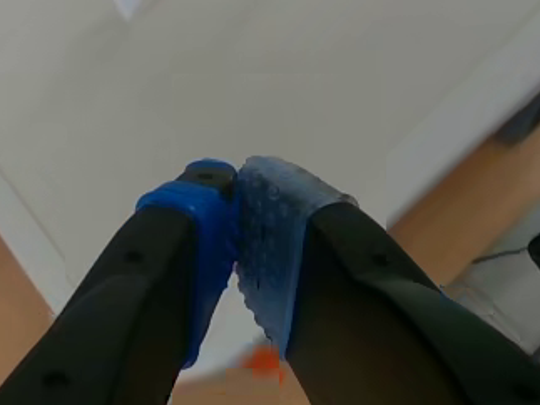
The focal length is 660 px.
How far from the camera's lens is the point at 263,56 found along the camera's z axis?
1.010 ft

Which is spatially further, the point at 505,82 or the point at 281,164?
the point at 505,82

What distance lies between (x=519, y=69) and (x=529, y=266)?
0.918 metres

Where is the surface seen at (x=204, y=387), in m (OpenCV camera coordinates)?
(-0.052, 0.144, 0.520)

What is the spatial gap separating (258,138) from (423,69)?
7.7cm

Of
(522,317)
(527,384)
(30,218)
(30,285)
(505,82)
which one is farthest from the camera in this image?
(522,317)

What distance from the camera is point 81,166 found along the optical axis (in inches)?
12.35

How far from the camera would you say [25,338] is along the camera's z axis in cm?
55.2

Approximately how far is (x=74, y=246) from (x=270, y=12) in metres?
0.145

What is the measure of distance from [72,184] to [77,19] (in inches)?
3.54

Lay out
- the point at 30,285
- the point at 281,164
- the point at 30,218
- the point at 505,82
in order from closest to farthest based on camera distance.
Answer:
1. the point at 281,164
2. the point at 505,82
3. the point at 30,218
4. the point at 30,285

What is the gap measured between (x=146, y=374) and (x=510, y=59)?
9.73 inches

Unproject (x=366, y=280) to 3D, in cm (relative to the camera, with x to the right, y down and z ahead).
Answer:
(1.2, 1.0, 9.0)

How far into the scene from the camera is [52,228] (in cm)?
30.9

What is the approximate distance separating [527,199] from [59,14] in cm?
34.8

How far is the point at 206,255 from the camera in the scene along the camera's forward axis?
115 mm

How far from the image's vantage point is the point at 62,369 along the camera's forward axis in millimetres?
69

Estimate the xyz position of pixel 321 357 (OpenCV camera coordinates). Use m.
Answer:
(0.007, 0.023, 0.103)

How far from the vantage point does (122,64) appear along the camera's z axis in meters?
0.321

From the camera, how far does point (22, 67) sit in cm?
33.1

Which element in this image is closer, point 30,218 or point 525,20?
point 525,20

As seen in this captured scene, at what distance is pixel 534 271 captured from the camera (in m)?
1.132

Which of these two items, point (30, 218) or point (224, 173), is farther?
point (30, 218)
